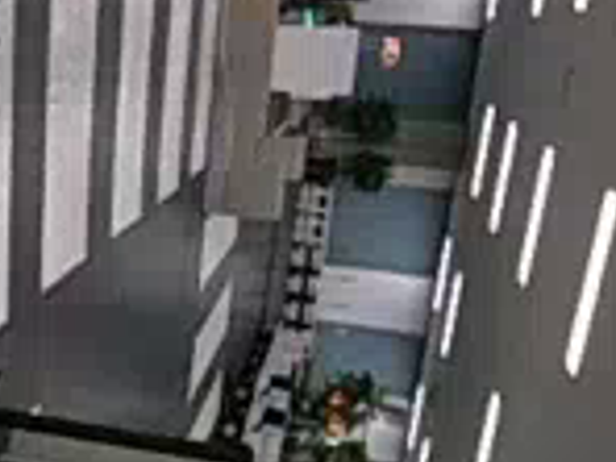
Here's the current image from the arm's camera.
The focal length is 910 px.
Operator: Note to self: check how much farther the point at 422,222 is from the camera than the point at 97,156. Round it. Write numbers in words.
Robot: one thousand one hundred eighty centimetres
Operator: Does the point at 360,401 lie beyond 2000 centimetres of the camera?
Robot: no
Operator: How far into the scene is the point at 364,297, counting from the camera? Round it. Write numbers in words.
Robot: one thousand five hundred seventy-seven centimetres
